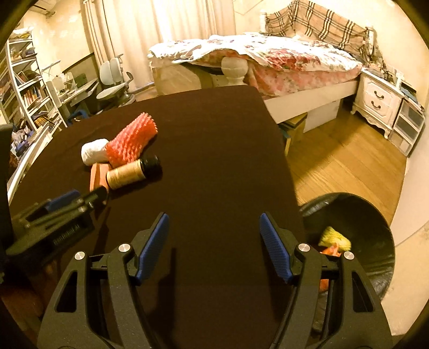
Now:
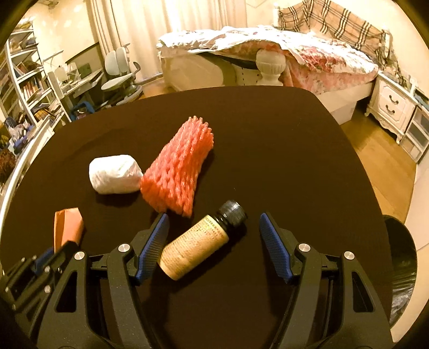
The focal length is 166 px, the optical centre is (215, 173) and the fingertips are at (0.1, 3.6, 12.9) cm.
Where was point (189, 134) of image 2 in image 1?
[137, 123]
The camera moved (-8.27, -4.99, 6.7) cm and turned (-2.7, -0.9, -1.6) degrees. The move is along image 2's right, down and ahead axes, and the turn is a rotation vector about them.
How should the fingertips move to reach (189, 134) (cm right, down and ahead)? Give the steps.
Match in image 1: (137, 123)
Lens distortion: too large to triangulate
Depth ≈ 13.9 cm
Right of the camera = (x - centre x) × depth / focal length = (189 - 215) × 13.9 / 166 = -2.2 cm
Down from the camera = (y - centre y) × depth / focal length = (134 - 173) × 13.9 / 166 = -3.3 cm
Offset = (right, down, depth) - fingertips = (-2.2, -3.3, 13.9) - (0.1, 3.6, 12.9) = (-2.3, -6.9, 1.0) cm
Would closing now pinch that exact spot? no
